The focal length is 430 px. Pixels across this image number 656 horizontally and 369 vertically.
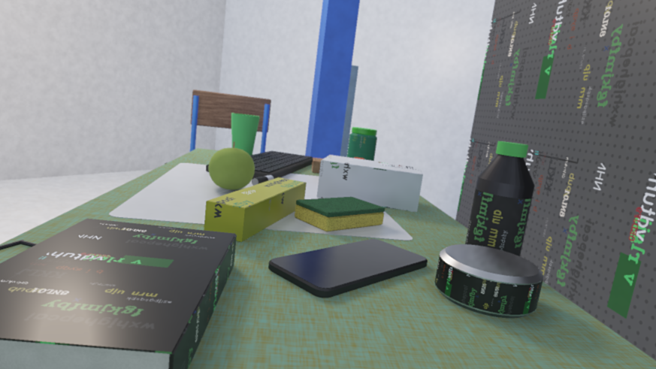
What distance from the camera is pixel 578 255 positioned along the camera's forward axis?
74.0cm

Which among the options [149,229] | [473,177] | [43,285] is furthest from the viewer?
[473,177]

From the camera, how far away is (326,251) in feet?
1.394

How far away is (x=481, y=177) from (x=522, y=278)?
0.148 meters

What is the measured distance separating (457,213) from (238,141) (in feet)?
2.141

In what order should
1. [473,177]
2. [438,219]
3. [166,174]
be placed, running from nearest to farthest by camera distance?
[438,219], [166,174], [473,177]

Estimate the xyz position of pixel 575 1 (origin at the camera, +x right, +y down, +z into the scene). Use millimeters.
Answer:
(467, -345, 820)

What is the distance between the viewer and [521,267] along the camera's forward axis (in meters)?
0.362

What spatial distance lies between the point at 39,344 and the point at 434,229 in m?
0.490

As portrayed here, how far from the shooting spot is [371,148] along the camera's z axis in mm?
1111

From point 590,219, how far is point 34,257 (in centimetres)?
76.5

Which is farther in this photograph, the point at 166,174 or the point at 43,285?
the point at 166,174

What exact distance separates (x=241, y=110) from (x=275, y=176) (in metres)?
1.666

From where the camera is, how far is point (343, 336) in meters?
0.285

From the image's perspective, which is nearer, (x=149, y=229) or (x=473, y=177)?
(x=149, y=229)

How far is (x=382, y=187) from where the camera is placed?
692 mm

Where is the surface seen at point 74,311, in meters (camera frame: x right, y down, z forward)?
(-0.128, 0.064, 0.219)

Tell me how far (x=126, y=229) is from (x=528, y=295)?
32.5cm

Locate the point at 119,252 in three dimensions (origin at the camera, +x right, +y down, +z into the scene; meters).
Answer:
(-0.145, 0.048, 0.301)

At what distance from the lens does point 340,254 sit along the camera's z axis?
42.1cm

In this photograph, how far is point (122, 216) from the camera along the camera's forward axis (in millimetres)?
478

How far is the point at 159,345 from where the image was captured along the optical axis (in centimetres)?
19.9

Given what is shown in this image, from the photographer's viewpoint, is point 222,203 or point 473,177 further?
point 473,177
